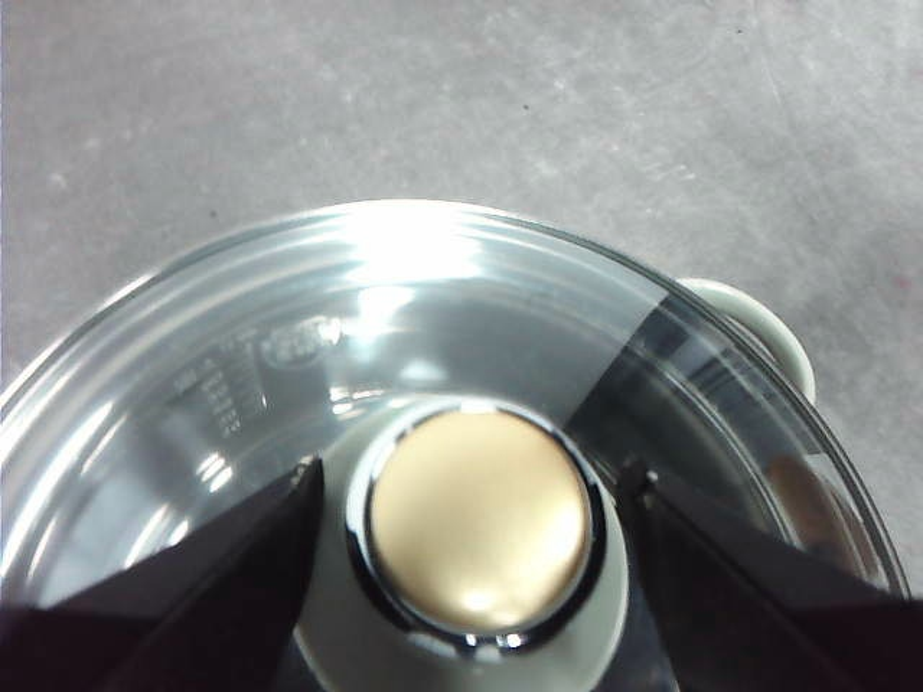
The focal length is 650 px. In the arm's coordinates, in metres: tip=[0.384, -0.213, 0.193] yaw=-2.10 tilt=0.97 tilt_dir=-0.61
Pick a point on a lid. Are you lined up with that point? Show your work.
Lid: at (241, 359)
Going straight down, the gripper lands at: (471, 479)
Error right in the image ~ -0.066 m
Error up in the image ~ 0.060 m
Image right, in the arm's axes = (cos(yaw), sin(yaw)) = (cos(-2.10), sin(-2.10)) = (-0.505, -0.863)
Image up, in the arm's axes = (-sin(yaw), cos(yaw)) = (0.863, -0.505)
Move = error right * image right + error up * image up = -0.066 * (-0.505, -0.863) + 0.060 * (0.863, -0.505) = (0.085, 0.027) m
New position = tip + move = (0.384, -0.213) + (0.085, 0.027) = (0.469, -0.186) m
Distance to move = sqrt(0.085**2 + 0.027**2) = 0.089 m
Lined up (within 0.02 m)? 0.089 >= 0.02, so no
